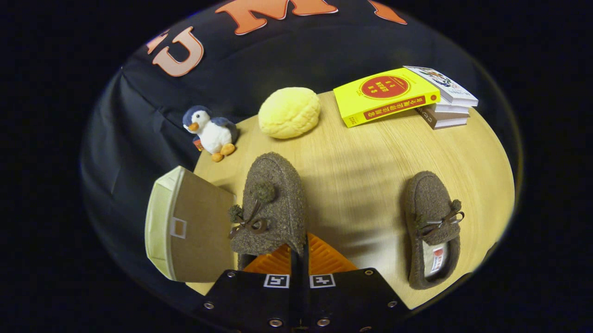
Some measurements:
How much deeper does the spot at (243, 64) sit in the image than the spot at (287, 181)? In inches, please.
approx. 9.9 inches

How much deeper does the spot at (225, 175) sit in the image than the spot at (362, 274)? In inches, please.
approx. 14.6 inches

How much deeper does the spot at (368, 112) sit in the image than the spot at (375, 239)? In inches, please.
approx. 3.5 inches

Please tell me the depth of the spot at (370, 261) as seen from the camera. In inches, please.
approx. 7.5 inches

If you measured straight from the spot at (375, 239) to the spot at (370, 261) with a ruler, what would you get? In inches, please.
approx. 1.8 inches

